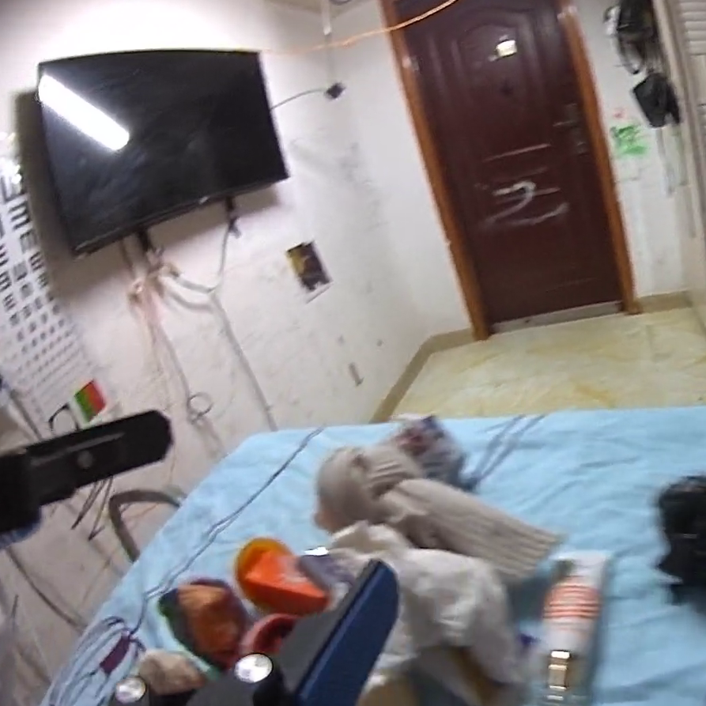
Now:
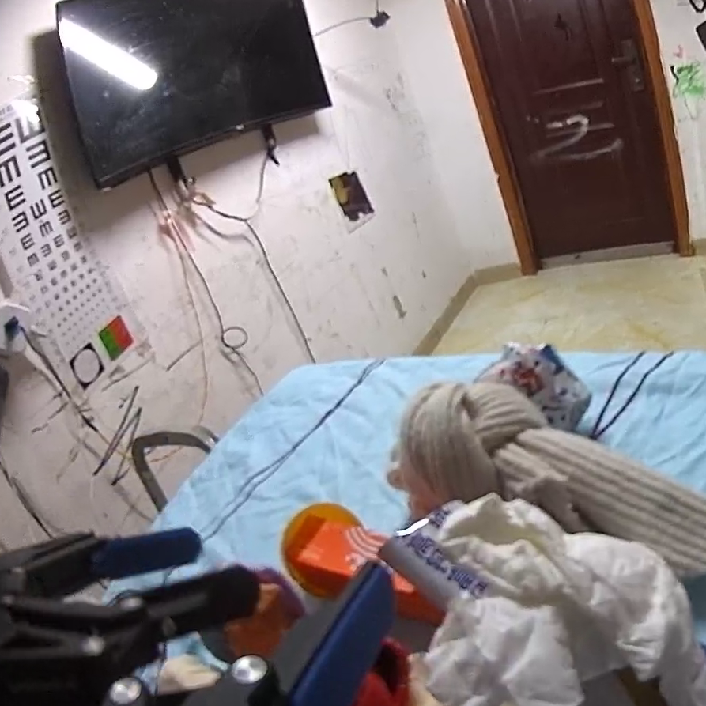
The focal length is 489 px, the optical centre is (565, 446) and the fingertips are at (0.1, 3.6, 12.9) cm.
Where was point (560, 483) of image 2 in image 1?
[421, 517]
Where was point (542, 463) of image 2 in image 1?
[411, 503]
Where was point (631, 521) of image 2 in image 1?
[471, 542]
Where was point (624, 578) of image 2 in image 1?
[444, 575]
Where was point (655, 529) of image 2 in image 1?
[487, 548]
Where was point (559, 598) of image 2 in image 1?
[401, 588]
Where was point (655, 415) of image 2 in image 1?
[520, 466]
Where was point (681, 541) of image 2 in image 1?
[507, 557]
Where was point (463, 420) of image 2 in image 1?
[356, 473]
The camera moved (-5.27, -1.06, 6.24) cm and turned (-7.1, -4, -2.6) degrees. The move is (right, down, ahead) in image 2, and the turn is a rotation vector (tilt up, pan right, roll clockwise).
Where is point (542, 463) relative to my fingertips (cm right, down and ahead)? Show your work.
In image 1: (411, 503)
Lens distortion: too large to triangulate
Depth: about 17.8 cm
Right of the camera = (x - centre x) * depth / focal length = (542 - 565) * 17.8 / 489 = -0.8 cm
Down from the camera = (y - centre y) * depth / focal length = (463 - 446) * 17.8 / 489 = 0.6 cm
Offset = (right, down, depth) - fingertips = (-0.8, 0.6, 17.8) - (0.1, 3.6, 12.9) = (-0.9, -3.0, 4.9) cm
If I closed now, would that point be between the fingertips? no
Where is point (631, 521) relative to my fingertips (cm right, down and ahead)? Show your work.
In image 1: (471, 542)
Lens distortion: small
With the camera's turn undone = (471, 542) rotated by (7.1, 4, 2.6) degrees = (504, 476)
Disparity in x = 504 - 631 = -127 px
Pixels from centre = 504 - 565 = -61 px
Depth = (focal length * move right - pixels from centre * move ahead) / disparity = (489 * (-5.27) - (-61) * 6.24) / (-127) = (-2577.03 - (-380.64)) / (-127) = -2196.39 / (-127) = 17.3 cm
Right of the camera = (x - centre x) * depth / focal length = (631 - 565) * 17.3 / 489 = 2.3 cm
Down from the camera = (y - centre y) * depth / focal length = (521 - 446) * 17.3 / 489 = 2.7 cm
Offset = (right, down, depth) - fingertips = (2.3, 2.7, 17.3) - (0.1, 3.6, 12.9) = (2.2, -0.9, 4.4) cm
If I closed now, would that point be between the fingertips? no
